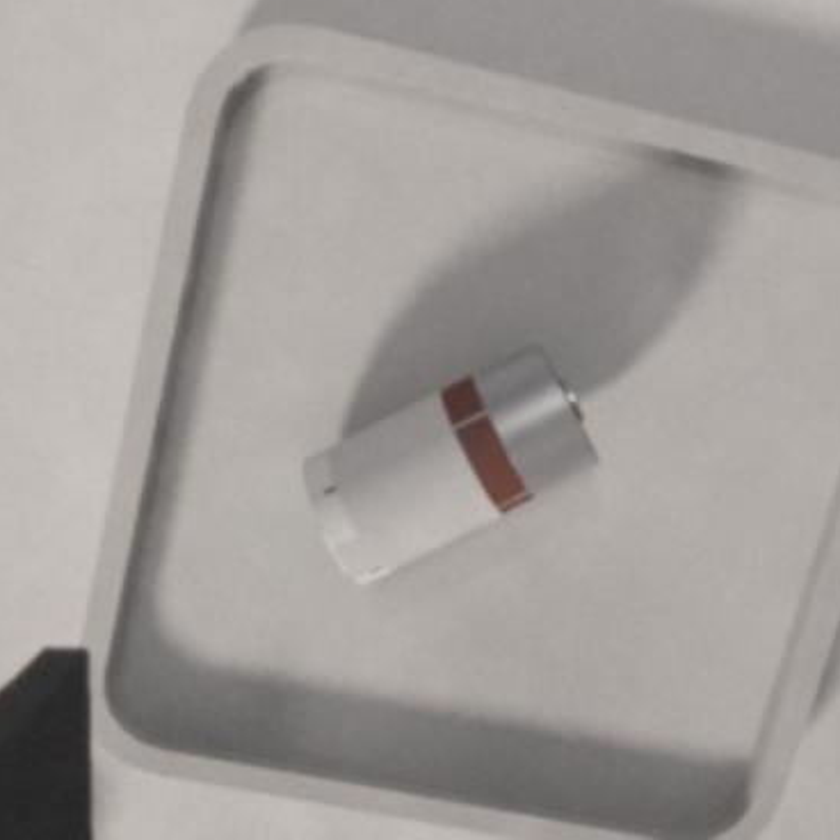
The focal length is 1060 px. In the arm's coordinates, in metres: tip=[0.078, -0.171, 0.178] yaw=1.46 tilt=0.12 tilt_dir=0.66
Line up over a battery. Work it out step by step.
Battery: pixel (448, 464)
Going straight down, the gripper lands at: (516, 487)
Offset right in the picture ≈ -0.013 m
Offset up in the picture ≈ 0.005 m
Picture right, in the arm's axes = (cos(yaw), sin(yaw)) = (cos(1.46), sin(1.46)) = (0.111, 0.994)
Picture up, in the arm's axes = (-sin(yaw), cos(yaw)) = (-0.994, 0.111)
Move = offset right * picture right + offset up * picture up = -0.013 * (0.111, 0.994) + 0.005 * (-0.994, 0.111) = (-0.006, -0.012) m
New position = tip + move = (0.078, -0.171) + (-0.006, -0.012) = (0.072, -0.183) m
Length of the move = sqrt((-0.006)^2 + (-0.012)^2) = 0.013 m
Lined up to begin with (within 0.02 m)? 0.013 < 0.02, so yes
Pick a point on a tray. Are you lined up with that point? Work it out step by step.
Tray: pixel (576, 601)
Going straight down, the gripper lands at: (516, 487)
Offset right in the picture ≈ 0.015 m
Offset up in the picture ≈ -0.035 m
Picture right, in the arm's axes = (cos(yaw), sin(yaw)) = (cos(1.46), sin(1.46)) = (0.111, 0.994)
Picture up, in the arm's axes = (-sin(yaw), cos(yaw)) = (-0.994, 0.111)
Move = offset right * picture right + offset up * picture up = 0.015 * (0.111, 0.994) + (-0.035) * (-0.994, 0.111) = (0.036, 0.011) m
New position = tip + move = (0.078, -0.171) + (0.036, 0.011) = (0.114, -0.160) m
Length of the move = sqrt(0.036^2 + 0.011^2) = 0.038 m
Lined up (within 0.02 m)? 0.038 >= 0.02, so no
